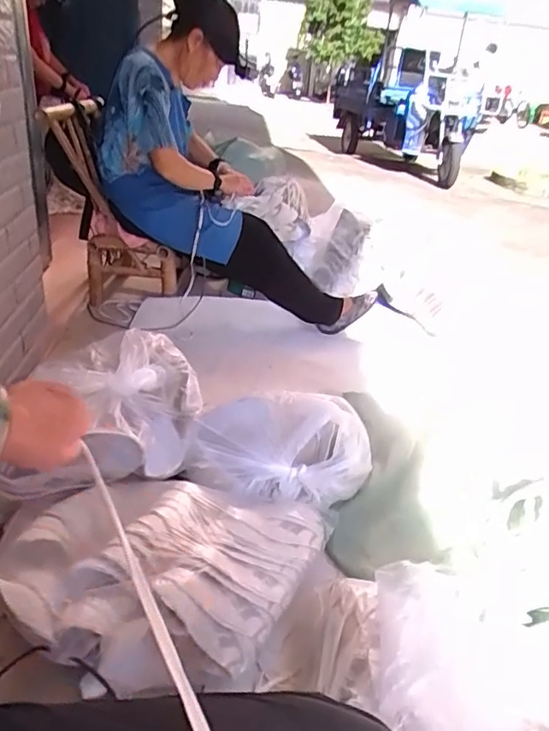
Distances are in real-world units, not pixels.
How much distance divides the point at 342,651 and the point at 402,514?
39.9 centimetres

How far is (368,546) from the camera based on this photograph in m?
1.03

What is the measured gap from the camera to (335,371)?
1.69 metres

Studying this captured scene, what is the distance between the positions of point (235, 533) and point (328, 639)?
0.20 meters

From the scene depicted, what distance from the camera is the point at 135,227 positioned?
1.68m

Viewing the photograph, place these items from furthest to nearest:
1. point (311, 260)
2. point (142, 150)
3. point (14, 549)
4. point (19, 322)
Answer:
point (311, 260)
point (142, 150)
point (19, 322)
point (14, 549)

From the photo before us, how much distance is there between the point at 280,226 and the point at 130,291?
560 mm

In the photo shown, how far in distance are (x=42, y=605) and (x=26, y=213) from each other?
95.6 centimetres

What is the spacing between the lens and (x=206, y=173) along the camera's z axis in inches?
64.48

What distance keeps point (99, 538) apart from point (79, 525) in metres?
0.04

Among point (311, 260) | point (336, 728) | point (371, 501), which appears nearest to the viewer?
point (336, 728)

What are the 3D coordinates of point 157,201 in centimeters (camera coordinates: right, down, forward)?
(-34.7, -48.7, 163.6)

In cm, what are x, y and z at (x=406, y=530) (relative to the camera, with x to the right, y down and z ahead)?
(25.6, 32.0, 106.6)

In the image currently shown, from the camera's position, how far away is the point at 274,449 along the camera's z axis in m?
0.97

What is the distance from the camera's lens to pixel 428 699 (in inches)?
24.30

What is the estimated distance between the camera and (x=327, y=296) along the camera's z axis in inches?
73.98

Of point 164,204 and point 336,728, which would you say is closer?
point 336,728

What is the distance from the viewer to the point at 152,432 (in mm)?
971

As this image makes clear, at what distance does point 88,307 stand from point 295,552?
125.5cm

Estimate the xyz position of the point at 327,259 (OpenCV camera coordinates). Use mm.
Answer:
(197, -399, 2061)

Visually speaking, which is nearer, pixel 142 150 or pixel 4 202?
pixel 4 202

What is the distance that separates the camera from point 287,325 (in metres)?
1.84

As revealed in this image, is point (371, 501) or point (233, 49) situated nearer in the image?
point (371, 501)
